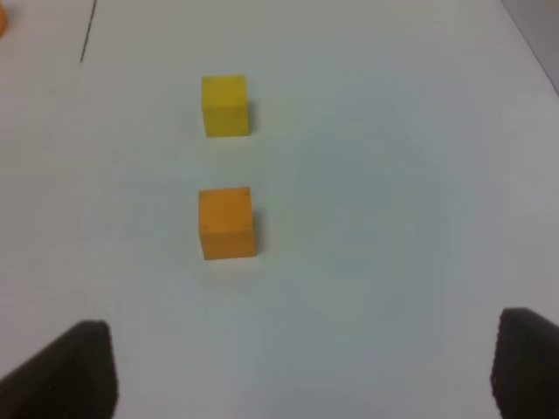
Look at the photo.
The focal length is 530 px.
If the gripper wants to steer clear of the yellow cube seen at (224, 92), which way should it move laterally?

right

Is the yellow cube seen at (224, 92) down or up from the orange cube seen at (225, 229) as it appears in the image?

up

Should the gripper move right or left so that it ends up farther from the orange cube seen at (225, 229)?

right

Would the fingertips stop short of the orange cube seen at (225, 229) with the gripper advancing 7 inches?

yes

